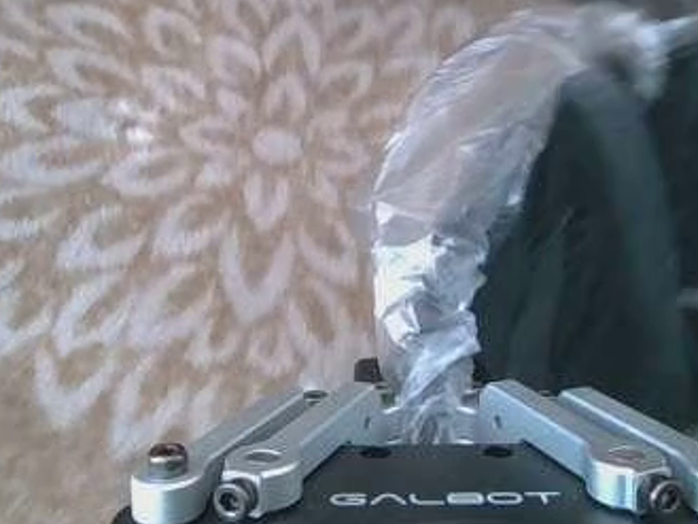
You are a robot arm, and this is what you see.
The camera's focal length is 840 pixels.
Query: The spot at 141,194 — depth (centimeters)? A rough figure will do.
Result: 52 centimeters from the camera.
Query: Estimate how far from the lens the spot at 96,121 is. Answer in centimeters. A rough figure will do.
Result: 54 centimeters or so.
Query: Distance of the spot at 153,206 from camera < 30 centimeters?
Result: No
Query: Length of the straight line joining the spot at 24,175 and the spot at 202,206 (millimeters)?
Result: The distance is about 108 millimeters.
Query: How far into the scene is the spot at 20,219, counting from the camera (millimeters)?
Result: Estimated at 491 millimeters.
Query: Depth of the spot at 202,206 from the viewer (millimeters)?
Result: It's roughly 521 millimeters from the lens.
